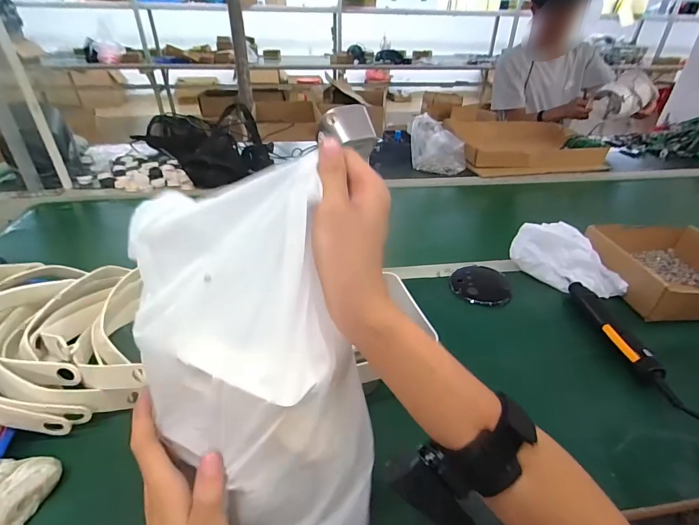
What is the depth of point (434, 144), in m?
1.10
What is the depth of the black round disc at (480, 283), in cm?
66.7
